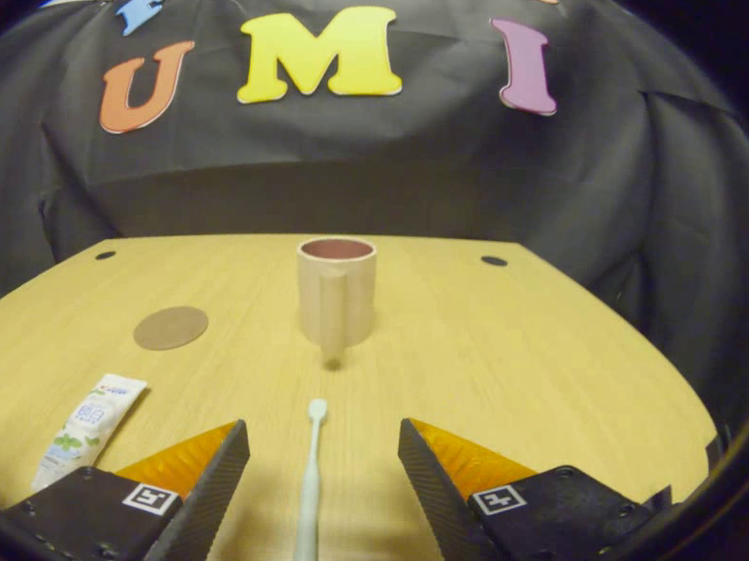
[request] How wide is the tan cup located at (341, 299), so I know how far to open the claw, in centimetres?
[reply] 7.2
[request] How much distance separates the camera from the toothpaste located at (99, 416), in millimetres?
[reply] 164
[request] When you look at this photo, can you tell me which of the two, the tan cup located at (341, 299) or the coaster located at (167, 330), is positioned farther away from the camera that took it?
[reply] coaster
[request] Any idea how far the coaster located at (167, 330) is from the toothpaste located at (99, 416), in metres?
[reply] 0.167
